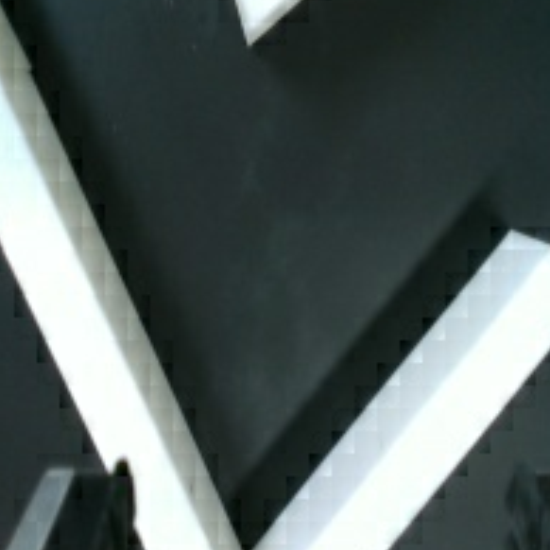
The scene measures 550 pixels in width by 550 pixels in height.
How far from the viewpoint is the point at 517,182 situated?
7.95 inches

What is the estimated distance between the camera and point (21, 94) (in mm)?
168

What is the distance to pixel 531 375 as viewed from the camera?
0.695ft

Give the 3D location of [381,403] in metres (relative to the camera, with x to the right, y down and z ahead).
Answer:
(0.047, 0.032, 0.198)

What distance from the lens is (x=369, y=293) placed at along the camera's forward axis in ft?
0.659

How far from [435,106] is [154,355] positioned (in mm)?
136

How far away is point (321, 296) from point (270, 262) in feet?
0.081

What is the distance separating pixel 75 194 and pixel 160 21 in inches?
2.02

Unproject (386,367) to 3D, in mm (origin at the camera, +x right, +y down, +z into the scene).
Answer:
(52, 24, 205)

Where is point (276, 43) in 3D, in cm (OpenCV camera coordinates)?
(0.1, -5.5, 18.8)

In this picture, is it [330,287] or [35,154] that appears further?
[330,287]

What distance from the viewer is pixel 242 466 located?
0.668ft

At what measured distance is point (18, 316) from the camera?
0.189 metres

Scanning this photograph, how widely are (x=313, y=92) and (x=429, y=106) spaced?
0.171 feet

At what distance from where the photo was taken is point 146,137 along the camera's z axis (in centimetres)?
18.7

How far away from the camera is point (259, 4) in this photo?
0.157 meters

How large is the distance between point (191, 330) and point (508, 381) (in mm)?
133

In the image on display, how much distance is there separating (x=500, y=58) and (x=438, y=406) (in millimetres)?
92

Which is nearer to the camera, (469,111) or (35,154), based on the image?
(35,154)

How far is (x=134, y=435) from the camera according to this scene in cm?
17.2

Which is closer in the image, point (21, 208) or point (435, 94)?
point (21, 208)
